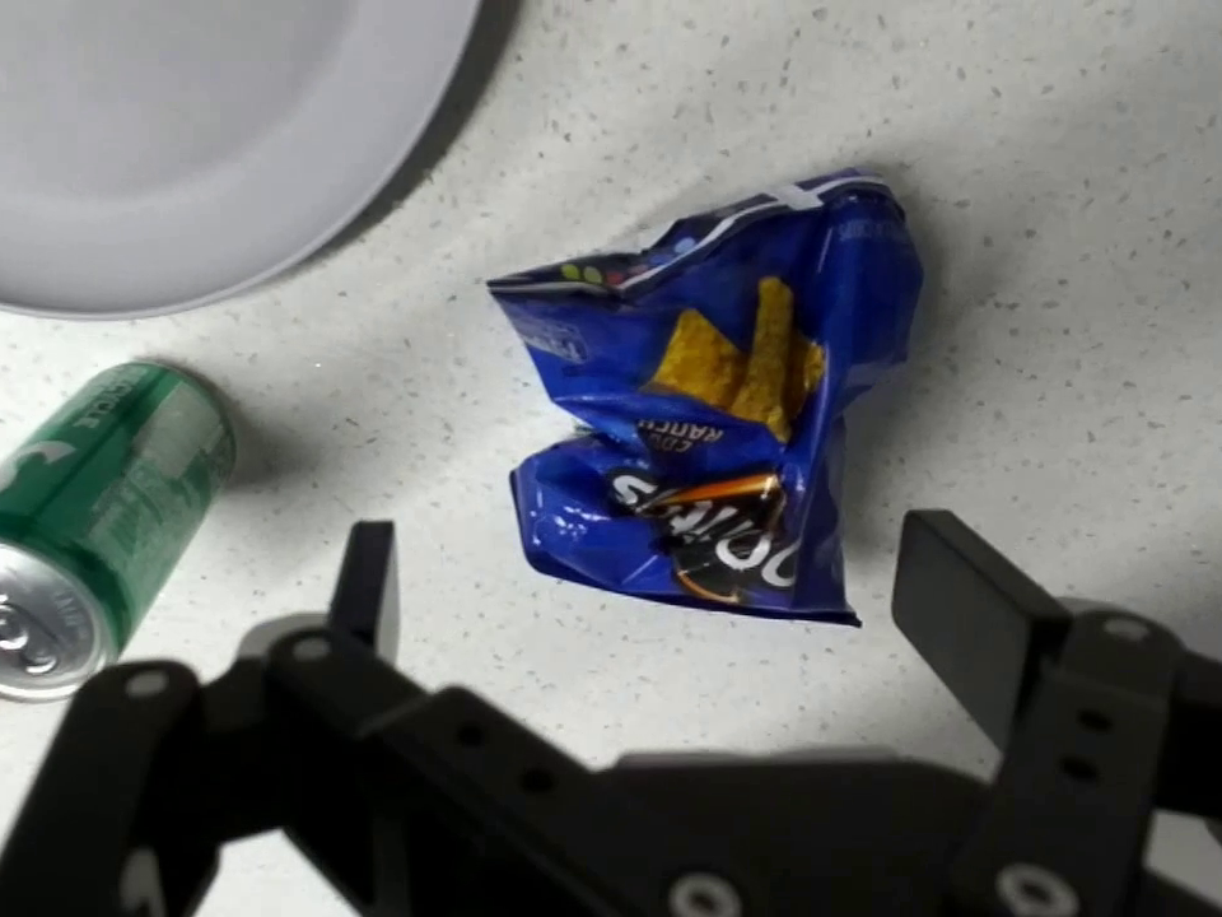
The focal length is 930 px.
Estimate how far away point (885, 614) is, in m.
0.326
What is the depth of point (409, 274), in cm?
28.6
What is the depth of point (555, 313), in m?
0.218
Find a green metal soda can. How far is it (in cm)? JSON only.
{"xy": [89, 508], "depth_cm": 24.0}
